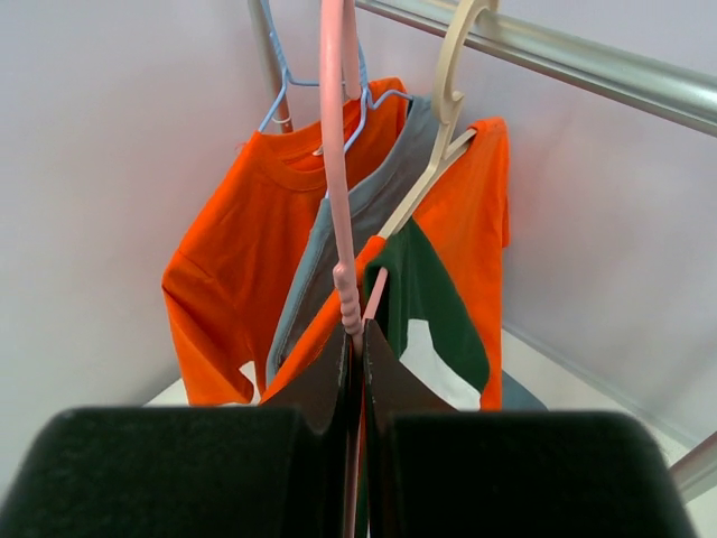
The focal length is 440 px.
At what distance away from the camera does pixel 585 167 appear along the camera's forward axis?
0.486 m

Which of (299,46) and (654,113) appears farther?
(299,46)

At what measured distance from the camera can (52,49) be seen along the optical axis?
1.296ft

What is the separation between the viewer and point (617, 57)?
7.61 inches

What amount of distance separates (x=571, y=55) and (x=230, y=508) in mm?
237

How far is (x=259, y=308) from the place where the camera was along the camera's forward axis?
1.613ft

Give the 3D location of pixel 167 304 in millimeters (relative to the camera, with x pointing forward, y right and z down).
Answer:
(381, -170, 28)

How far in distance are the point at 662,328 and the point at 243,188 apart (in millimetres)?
522

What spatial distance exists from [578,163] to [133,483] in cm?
54.4

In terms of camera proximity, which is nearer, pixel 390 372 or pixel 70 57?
pixel 390 372

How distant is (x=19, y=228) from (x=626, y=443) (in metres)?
0.560

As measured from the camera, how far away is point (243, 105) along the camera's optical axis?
57.3cm

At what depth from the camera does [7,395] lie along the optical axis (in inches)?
20.74

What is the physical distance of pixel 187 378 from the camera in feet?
1.500

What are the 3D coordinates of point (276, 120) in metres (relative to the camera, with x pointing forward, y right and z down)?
(0.503, -0.099, -0.175)

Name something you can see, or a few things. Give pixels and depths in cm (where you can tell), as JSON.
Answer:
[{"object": "pink hanger", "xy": [337, 168]}, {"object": "grey shirt", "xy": [370, 202], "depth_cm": 39.6}, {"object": "beige hanger", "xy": [448, 79]}]

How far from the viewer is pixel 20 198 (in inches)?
17.10

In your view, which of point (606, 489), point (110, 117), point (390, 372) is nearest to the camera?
point (606, 489)
